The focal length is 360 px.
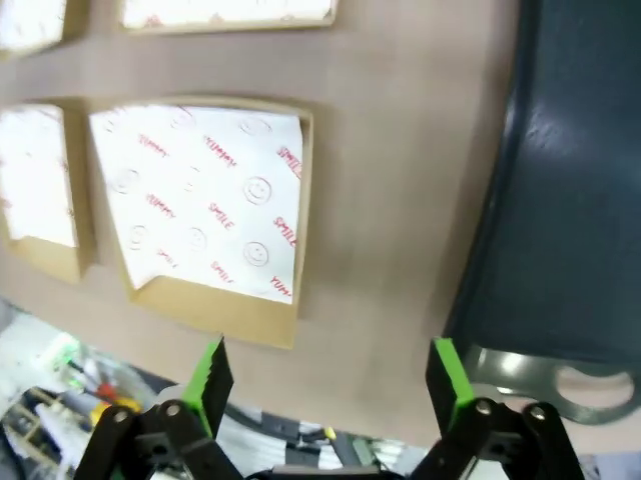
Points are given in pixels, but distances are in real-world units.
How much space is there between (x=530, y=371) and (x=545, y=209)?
4.56 inches

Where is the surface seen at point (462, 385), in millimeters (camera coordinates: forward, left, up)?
(105, -45, -45)

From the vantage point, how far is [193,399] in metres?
0.100

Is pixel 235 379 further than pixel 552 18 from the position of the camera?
Yes

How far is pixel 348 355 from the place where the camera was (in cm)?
25.5

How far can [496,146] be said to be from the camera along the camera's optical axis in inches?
6.91

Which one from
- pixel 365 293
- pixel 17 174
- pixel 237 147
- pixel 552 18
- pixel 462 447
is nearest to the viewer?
pixel 462 447

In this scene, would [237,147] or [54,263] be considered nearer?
[237,147]

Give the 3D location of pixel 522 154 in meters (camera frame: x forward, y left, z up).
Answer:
(0.167, -0.106, 0.049)

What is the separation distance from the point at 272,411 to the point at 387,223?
206 mm

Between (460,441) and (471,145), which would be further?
(471,145)

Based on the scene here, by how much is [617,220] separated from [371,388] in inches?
8.36

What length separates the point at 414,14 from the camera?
15.6 centimetres

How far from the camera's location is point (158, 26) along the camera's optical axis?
0.175 metres

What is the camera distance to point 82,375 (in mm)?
563

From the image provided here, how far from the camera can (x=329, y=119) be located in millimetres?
190

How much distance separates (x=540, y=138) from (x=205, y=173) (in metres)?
0.196

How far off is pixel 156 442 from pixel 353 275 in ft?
0.524

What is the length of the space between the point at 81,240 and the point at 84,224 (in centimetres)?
1.3

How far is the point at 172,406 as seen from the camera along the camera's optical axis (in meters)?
0.095

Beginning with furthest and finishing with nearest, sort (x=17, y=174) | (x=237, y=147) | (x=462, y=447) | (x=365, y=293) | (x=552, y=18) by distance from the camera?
(x=17, y=174) > (x=365, y=293) > (x=237, y=147) > (x=552, y=18) > (x=462, y=447)

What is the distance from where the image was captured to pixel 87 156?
9.14 inches

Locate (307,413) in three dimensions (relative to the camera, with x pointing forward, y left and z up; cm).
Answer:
(29.5, 1.1, -14.6)
